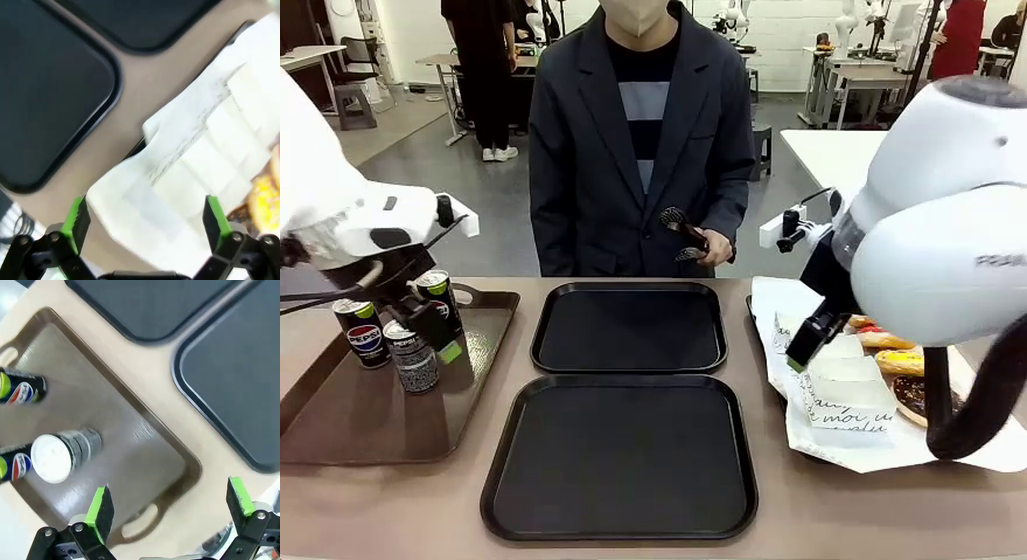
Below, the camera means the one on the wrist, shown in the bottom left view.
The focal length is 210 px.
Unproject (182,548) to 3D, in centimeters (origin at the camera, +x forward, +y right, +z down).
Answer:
(33.4, 7.3, 23.5)

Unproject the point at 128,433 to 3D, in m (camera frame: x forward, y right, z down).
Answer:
(0.321, -0.018, 0.020)

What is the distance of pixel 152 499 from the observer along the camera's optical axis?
0.33 m

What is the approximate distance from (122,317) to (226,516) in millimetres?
370

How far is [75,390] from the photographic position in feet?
1.07

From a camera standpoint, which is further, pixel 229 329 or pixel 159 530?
pixel 159 530

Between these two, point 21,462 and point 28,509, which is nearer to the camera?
point 21,462

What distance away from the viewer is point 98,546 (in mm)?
84

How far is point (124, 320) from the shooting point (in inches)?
12.13

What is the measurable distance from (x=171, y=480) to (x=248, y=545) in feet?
0.82

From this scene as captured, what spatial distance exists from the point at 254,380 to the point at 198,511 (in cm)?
23.1

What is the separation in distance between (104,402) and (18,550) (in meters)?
0.45

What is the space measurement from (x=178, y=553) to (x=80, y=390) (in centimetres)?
33.6

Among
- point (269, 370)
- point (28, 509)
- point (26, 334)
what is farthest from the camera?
point (28, 509)

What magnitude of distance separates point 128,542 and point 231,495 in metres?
0.27

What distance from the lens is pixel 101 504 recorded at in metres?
0.12

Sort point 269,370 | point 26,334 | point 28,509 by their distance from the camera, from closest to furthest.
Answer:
point 269,370
point 26,334
point 28,509

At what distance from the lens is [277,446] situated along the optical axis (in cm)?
28.9

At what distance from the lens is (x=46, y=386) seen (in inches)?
13.19

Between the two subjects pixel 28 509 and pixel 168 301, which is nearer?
pixel 168 301

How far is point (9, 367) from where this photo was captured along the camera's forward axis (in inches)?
13.63

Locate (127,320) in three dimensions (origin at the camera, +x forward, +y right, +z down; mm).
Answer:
(307, -22, -156)

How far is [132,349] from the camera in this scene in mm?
312
